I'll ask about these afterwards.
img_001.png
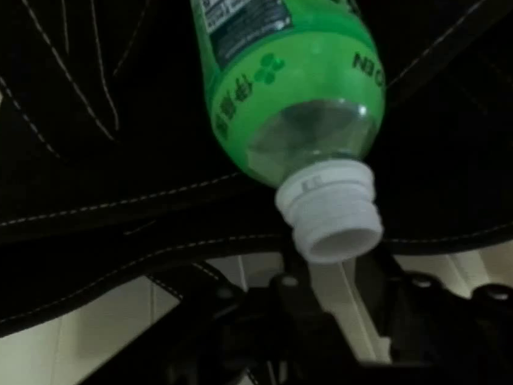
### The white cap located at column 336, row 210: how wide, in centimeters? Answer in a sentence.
Edge to edge, the white cap located at column 336, row 210 spans 2.7 centimeters.

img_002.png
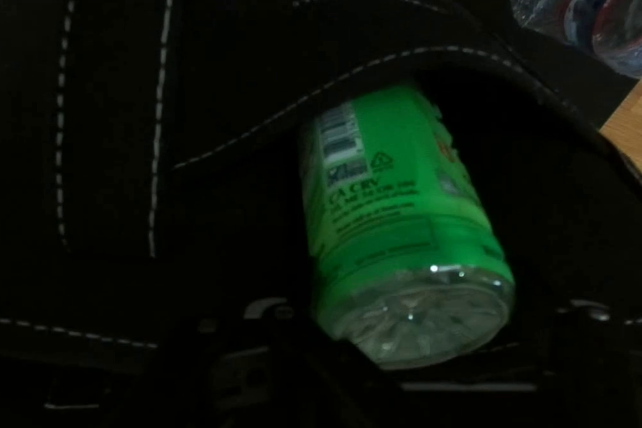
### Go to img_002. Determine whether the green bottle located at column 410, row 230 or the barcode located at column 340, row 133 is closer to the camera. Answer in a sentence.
From the camera's viewpoint, the closer of the green bottle located at column 410, row 230 and the barcode located at column 340, row 133 is the green bottle.

